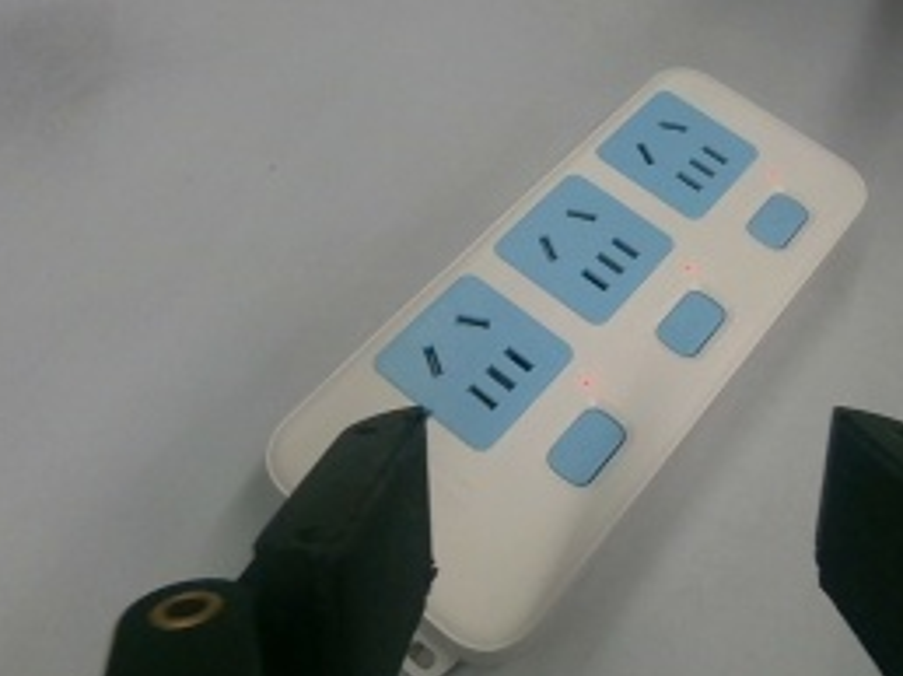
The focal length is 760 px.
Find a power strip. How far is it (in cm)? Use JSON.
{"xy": [572, 341], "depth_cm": 18.0}
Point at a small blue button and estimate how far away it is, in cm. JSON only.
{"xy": [593, 439], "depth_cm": 17.0}
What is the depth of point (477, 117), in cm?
24.3
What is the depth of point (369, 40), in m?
0.252
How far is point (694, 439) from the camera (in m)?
0.204
